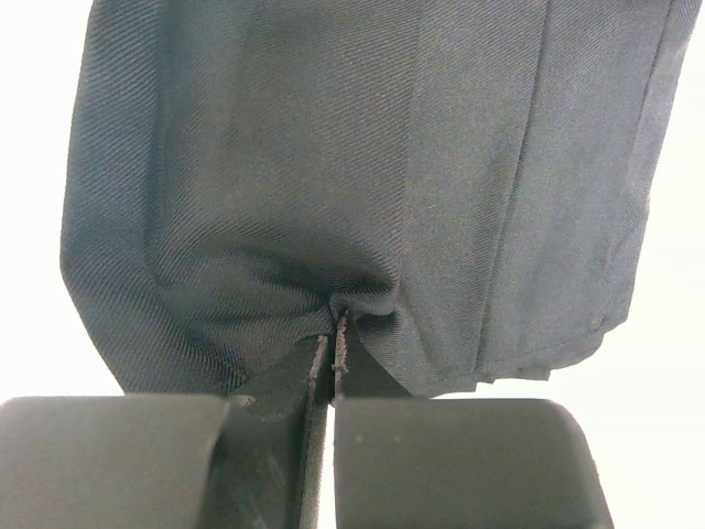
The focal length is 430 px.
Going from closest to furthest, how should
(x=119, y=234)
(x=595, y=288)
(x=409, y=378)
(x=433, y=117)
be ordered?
(x=119, y=234), (x=433, y=117), (x=409, y=378), (x=595, y=288)

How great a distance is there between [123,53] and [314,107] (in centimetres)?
4.7

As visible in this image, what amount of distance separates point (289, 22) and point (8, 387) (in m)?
0.16

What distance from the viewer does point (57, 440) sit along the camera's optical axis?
3.2 centimetres

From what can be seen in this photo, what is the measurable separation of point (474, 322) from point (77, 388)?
0.16 m

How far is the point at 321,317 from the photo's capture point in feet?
0.44

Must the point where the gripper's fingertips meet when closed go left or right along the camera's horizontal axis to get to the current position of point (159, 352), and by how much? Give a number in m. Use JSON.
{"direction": "left", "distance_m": 0.048}

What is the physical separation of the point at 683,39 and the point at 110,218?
251 millimetres

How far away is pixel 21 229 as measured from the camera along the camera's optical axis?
14.5cm

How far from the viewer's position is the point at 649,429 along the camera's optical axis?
1.110 feet

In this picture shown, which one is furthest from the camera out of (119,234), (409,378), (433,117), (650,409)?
(650,409)

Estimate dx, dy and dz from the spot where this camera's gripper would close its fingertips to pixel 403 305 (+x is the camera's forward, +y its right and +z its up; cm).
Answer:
(0.5, 2.4, 0.3)

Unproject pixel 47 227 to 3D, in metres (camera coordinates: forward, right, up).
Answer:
(0.147, -0.105, 0.014)

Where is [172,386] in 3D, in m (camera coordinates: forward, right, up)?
(0.126, -0.053, -0.034)

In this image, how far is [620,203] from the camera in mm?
216

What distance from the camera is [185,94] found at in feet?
0.37

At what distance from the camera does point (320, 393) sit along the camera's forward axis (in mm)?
80

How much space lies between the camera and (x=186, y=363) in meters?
0.13

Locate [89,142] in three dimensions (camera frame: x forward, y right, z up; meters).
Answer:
(0.104, -0.064, 0.030)

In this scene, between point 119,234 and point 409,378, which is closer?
point 119,234

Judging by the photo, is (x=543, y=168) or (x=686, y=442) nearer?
(x=543, y=168)

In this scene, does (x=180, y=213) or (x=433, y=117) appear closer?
(x=180, y=213)

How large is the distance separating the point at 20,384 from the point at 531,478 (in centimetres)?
19.2

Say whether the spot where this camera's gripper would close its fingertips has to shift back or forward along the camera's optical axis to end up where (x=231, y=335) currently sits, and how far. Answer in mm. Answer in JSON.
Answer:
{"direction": "back", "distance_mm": 22}

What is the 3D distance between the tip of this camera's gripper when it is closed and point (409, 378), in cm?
4.3

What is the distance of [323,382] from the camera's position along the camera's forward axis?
0.283ft
